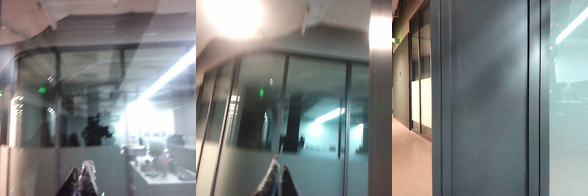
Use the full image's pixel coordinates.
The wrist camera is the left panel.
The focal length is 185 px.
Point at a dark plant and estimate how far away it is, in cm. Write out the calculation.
Pixel: (95, 131)
Edges: (88, 123), (102, 142)
Span in pixels = √((102 - 88)² + (142 - 123)²) = 24 px
Actual span ≈ 33.5 cm
Distance = focal length · actual span / span in pixels = 185 · 33.5 / 24 = 258.2 cm
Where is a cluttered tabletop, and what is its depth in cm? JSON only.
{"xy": [162, 171], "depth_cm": 242.2}
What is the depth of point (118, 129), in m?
2.612
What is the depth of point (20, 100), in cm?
290.7
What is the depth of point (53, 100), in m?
2.818
